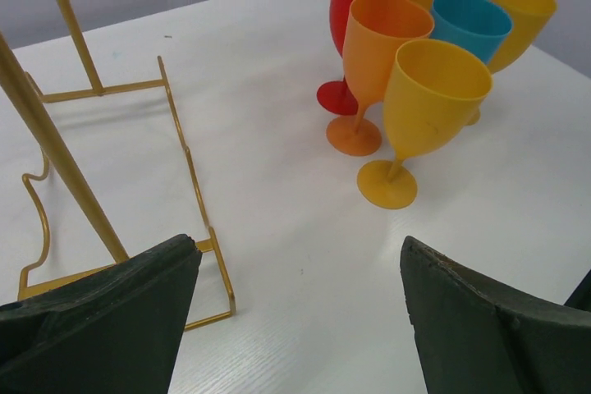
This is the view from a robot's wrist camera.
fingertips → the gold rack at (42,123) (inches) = 5.0
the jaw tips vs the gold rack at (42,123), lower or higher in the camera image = lower
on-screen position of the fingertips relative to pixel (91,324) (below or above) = above
